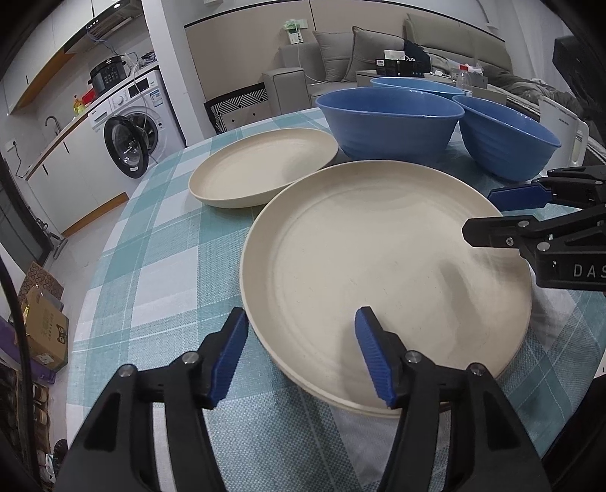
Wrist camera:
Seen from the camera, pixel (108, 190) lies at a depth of 138.8 centimetres.
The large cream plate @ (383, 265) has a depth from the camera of 15.3 centimetres.
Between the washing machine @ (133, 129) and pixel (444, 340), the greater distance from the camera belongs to the washing machine @ (133, 129).
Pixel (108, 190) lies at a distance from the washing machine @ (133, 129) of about 80.3 centimetres.
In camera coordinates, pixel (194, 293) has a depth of 17.5 centimetres.
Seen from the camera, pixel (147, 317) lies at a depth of 16.4 centimetres.
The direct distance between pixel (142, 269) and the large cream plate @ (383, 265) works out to 23.5 centimetres.
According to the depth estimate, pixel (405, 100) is 24.3 centimetres from the camera.
